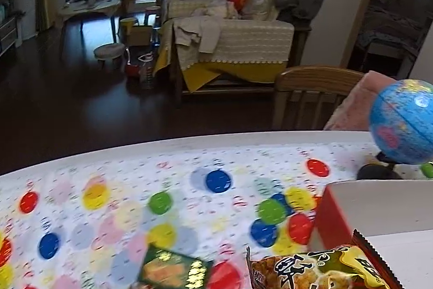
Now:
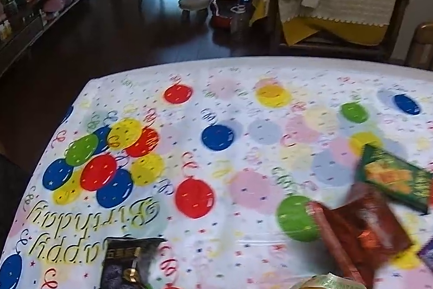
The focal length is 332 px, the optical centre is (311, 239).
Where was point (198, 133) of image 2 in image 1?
[36, 243]
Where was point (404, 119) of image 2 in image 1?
[208, 200]
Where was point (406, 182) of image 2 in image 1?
[178, 275]
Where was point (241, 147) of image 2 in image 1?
[63, 254]
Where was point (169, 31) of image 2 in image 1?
[87, 80]
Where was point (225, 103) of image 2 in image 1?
[59, 209]
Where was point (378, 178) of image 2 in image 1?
[153, 276]
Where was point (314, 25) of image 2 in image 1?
[214, 69]
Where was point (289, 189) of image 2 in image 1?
out of view
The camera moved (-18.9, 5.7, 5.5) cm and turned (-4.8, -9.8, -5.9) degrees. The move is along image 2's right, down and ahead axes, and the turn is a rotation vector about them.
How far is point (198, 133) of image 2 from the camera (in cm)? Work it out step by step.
In image 1: (36, 243)
Lens distortion: too large to triangulate
Depth by eye ≈ 34.4 cm
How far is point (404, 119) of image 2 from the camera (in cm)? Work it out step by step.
In image 1: (208, 200)
Lens distortion: too large to triangulate
Depth by eye ≈ 42.5 cm
